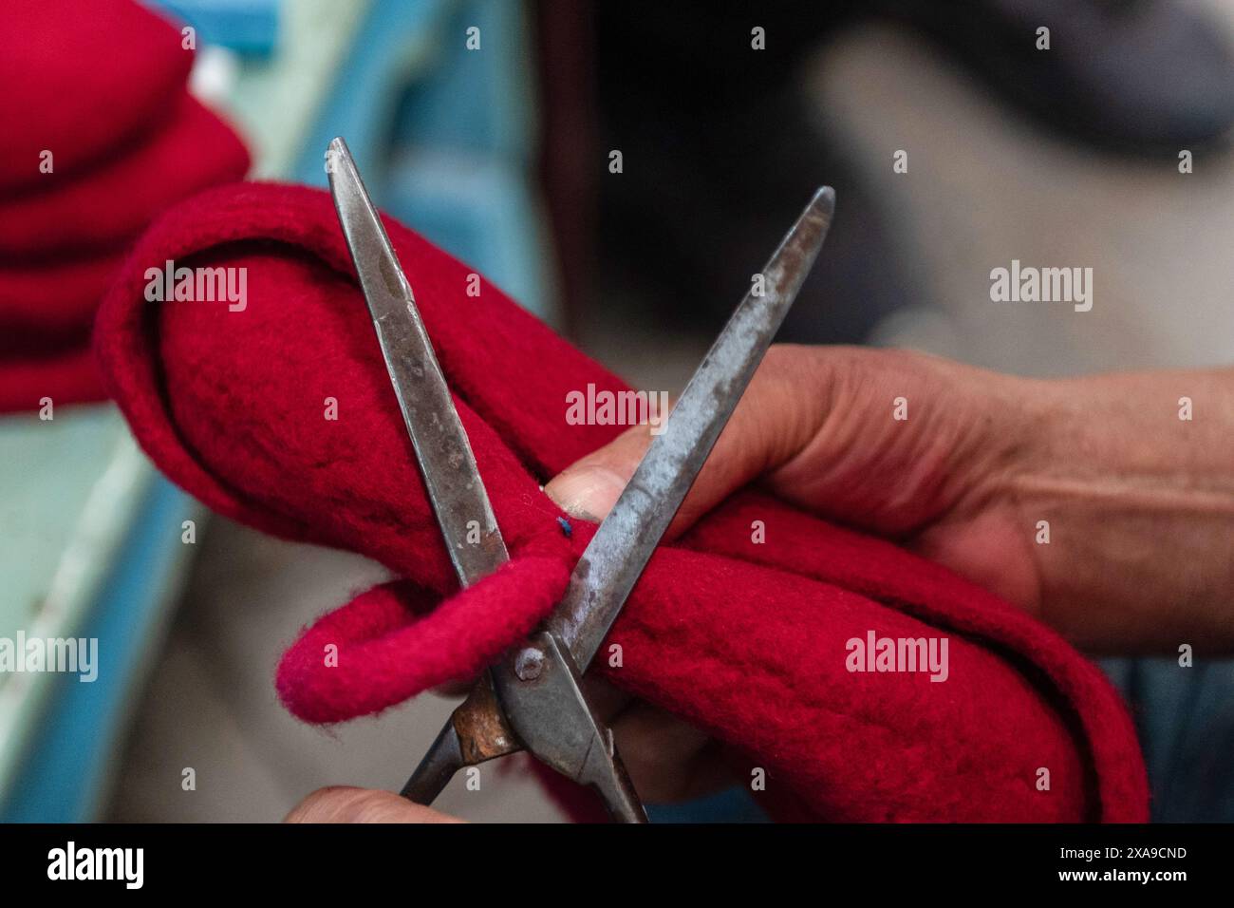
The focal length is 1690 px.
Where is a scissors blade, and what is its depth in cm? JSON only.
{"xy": [435, 460], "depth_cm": 38.9}
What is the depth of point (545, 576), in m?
0.382
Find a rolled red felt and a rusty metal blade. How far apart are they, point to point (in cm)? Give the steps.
Rolled red felt: pixel (695, 599), depth ~ 39.5 cm
Rusty metal blade: pixel (682, 443), depth ~ 39.3 cm
Gap in the image plane ~ 3.7 cm
Depth gap = 39.5 - 39.3 = 0.2 cm
Straight-line distance = sqrt(gap in the image plane**2 + depth gap**2) = sqrt(3.7**2 + 0.2**2) = 3.7 cm
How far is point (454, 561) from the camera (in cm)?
39.2
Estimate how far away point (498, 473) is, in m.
0.405
